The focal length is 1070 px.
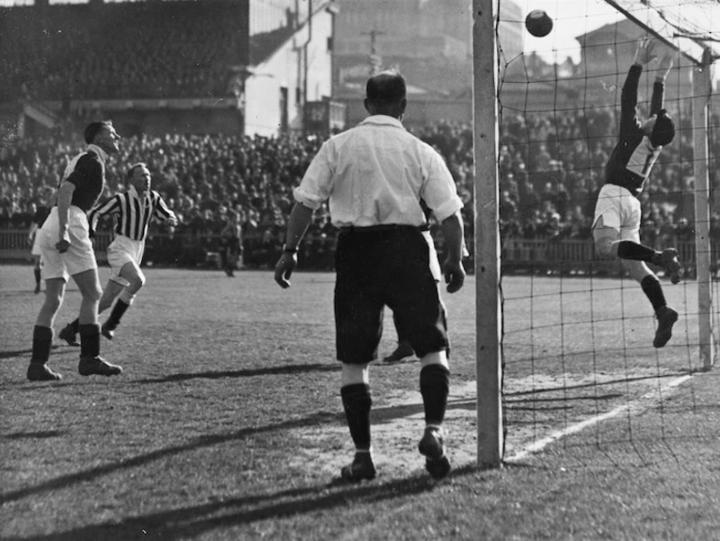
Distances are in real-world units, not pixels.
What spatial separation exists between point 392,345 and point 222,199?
73.4ft

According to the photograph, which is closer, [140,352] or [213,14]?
[140,352]

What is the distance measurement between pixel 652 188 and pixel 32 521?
1080 inches

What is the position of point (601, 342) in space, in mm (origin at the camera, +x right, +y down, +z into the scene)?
(2750, 818, 12111)

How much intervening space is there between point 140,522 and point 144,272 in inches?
944

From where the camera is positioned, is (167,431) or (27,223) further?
(27,223)

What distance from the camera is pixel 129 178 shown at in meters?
10.8

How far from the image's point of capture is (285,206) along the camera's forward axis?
107 ft

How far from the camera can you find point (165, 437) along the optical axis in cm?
585

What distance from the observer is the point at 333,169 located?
5.01 metres

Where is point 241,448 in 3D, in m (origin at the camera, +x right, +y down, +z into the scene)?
(-0.62, 0.93, 5.59)

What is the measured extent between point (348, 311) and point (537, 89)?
181 ft

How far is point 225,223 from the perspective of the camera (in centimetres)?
3136

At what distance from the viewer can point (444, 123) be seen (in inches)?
1596

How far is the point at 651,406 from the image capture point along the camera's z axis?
713 cm

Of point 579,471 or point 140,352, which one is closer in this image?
point 579,471

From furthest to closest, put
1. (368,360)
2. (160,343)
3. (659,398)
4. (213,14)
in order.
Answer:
(213,14)
(160,343)
(659,398)
(368,360)

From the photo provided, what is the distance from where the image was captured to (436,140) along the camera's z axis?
36782mm

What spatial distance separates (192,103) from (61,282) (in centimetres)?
3928

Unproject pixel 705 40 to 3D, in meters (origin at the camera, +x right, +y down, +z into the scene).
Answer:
(2.72, -1.81, 8.38)

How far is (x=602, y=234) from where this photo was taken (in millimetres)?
9298

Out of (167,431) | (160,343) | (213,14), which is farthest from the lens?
(213,14)

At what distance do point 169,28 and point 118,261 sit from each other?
22950 millimetres
